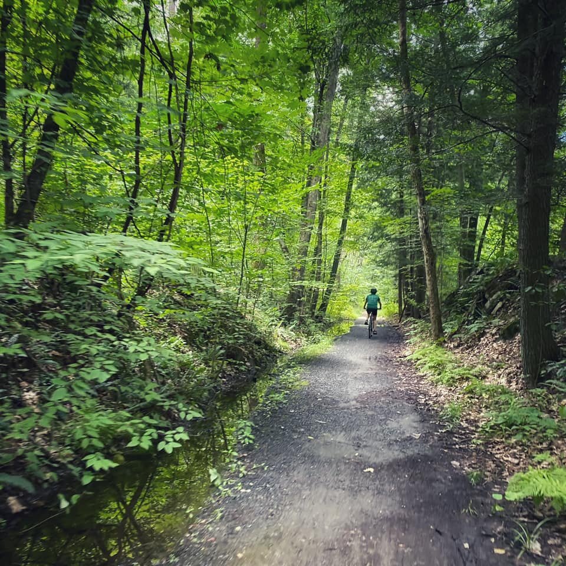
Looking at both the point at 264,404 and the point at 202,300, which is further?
the point at 264,404

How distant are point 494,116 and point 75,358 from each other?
25.0 feet

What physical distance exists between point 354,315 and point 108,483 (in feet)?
94.9

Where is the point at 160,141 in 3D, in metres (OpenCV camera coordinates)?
(-1.80, -2.09, 4.64)

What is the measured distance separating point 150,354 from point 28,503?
1712 millimetres

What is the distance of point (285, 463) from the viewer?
392cm

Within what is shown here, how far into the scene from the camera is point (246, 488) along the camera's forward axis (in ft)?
11.3

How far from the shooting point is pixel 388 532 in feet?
9.12

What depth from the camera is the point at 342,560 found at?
8.18 ft

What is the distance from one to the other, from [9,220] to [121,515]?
10.8 feet

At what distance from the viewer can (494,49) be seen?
543 cm

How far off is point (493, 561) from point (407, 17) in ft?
39.2

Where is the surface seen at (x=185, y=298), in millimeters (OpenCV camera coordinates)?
(-2156, 345, 6961)

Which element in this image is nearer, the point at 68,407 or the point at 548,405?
the point at 68,407

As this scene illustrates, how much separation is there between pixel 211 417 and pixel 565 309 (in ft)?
23.0

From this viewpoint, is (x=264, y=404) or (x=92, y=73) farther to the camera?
(x=264, y=404)

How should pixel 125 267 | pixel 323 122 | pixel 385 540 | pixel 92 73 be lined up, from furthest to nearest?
pixel 323 122
pixel 92 73
pixel 125 267
pixel 385 540

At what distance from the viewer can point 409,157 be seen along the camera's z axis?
721 centimetres

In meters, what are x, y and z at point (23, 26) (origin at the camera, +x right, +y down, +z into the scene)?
(-2.68, -2.65, 3.26)

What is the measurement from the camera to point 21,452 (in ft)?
9.48

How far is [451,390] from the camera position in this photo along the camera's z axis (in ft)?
20.5

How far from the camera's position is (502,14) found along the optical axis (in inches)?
206

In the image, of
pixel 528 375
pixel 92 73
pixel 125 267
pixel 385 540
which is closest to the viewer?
pixel 385 540
